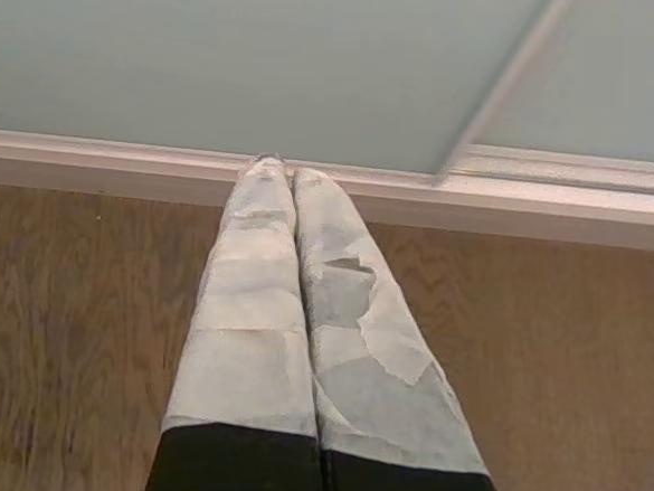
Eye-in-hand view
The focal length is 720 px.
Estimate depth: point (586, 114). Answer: 72.2 centimeters
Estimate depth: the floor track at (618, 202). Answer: 84.3 centimeters
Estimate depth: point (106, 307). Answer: 72.2 centimeters
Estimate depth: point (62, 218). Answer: 74.9 centimeters
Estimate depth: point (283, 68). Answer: 61.7 centimeters
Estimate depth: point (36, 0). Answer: 53.2 centimeters
